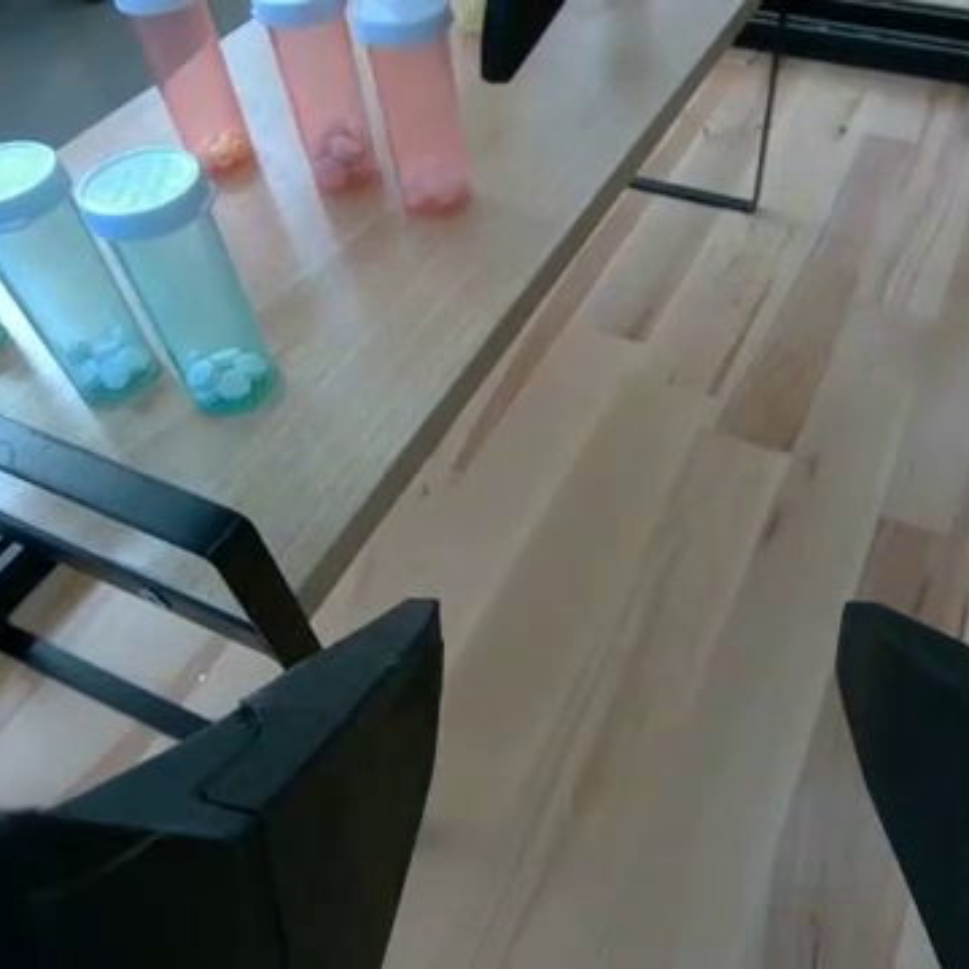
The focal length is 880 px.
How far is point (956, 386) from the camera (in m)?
0.420
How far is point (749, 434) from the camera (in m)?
0.407
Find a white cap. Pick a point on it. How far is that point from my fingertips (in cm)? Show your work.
Where the fingertips would meet: pixel (660, 644), depth ≈ 11.0 cm
White cap: pixel (146, 192), depth ≈ 19.2 cm
Ahead = object depth - fingertip depth = 19.2 - 11.0 = 8.2 cm
Right of the fingertips ≈ -10.6 cm
Down from the fingertips ≈ -8.5 cm
Straight-line distance = √(ahead² + right² + down²) = √(8.2² + (-10.6)² + (-8.5)²) = 15.9 cm
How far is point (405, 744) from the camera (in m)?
0.087
